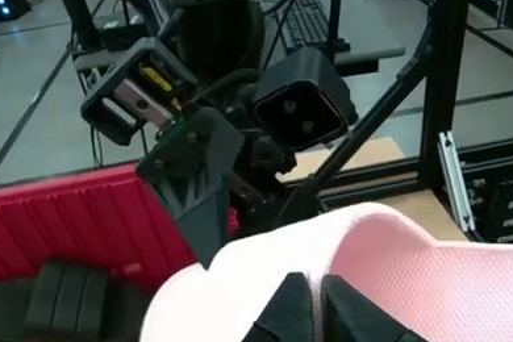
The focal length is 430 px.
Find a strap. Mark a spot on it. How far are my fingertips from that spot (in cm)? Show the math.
Where the fingertips would meet: at (319, 289), depth ≈ 11.0 cm
Strap: at (70, 288), depth ≈ 48.2 cm
Ahead = object depth - fingertip depth = 48.2 - 11.0 = 37.2 cm
Right of the fingertips ≈ -24.8 cm
Down from the fingertips ≈ 6.5 cm
Distance = sqrt(ahead^2 + right^2 + down^2) = sqrt(37.2^2 + (-24.8)^2 + 6.5^2) = 45.2 cm
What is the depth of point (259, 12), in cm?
26.8
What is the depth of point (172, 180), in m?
0.218
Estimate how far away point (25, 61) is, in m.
4.202
